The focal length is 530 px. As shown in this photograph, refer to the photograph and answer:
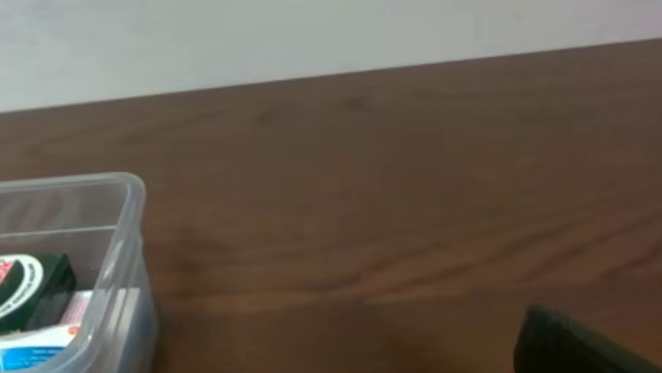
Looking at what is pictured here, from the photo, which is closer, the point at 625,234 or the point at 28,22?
the point at 625,234

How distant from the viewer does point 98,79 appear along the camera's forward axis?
0.569 m

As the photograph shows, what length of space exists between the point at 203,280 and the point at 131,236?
11.1 centimetres

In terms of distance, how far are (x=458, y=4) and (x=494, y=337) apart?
396mm

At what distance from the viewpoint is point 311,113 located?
1.768 feet

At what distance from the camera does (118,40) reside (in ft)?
1.799

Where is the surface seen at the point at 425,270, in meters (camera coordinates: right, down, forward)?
(0.058, 0.053, 0.353)

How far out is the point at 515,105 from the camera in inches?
20.94

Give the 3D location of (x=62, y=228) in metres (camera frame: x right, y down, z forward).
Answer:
(-0.156, 0.025, 0.292)

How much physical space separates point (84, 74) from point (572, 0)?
0.548 m

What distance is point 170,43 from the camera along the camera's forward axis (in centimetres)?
55.9

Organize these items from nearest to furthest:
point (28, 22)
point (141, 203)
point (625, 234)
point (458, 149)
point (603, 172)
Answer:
1. point (141, 203)
2. point (625, 234)
3. point (603, 172)
4. point (458, 149)
5. point (28, 22)

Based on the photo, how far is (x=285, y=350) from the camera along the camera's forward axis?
303 millimetres

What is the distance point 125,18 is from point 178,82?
92 mm

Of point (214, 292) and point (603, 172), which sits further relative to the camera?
point (603, 172)

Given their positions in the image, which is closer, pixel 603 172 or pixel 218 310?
pixel 218 310

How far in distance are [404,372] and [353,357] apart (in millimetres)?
27

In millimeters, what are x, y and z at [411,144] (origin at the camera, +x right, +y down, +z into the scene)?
(69, -37, 479)

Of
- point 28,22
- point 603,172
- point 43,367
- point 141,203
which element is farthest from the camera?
point 28,22

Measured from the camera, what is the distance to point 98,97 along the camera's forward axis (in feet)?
1.908

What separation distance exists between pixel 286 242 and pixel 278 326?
7.4 centimetres

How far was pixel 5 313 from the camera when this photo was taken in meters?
0.249

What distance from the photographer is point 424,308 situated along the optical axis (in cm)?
32.7
